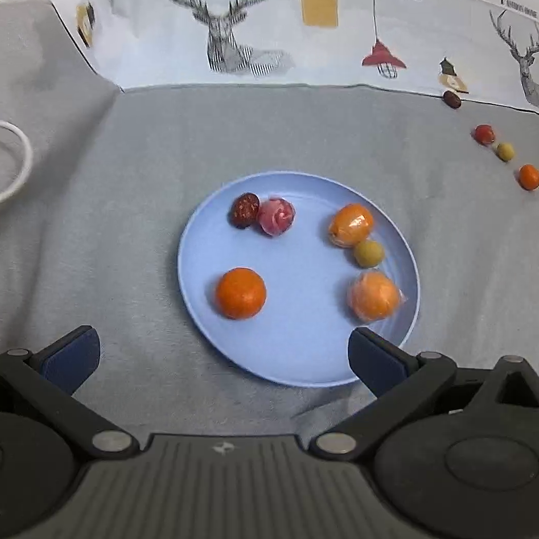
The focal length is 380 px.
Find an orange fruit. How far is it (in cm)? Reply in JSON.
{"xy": [241, 290], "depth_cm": 27.8}
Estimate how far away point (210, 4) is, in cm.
50.5
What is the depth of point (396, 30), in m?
0.53
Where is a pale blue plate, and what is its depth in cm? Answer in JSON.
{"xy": [295, 343], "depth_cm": 28.3}
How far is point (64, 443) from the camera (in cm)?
5.6
